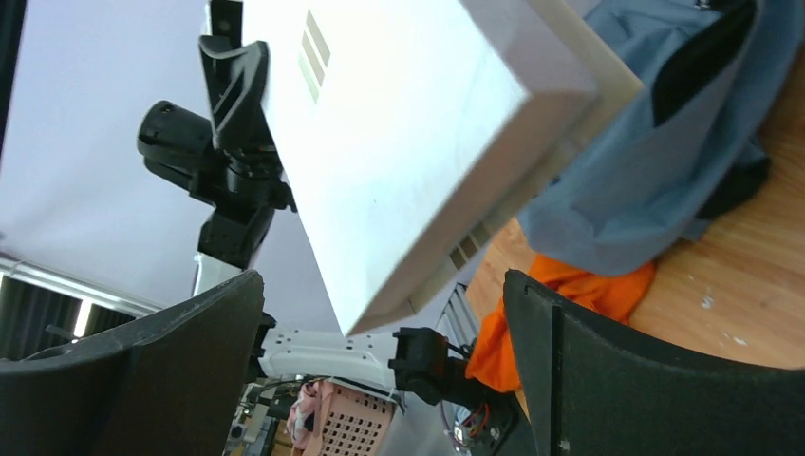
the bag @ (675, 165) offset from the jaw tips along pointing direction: 17 cm
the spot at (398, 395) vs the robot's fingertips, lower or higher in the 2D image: lower
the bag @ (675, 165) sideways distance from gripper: 23 cm to the right
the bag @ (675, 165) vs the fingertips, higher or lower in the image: higher
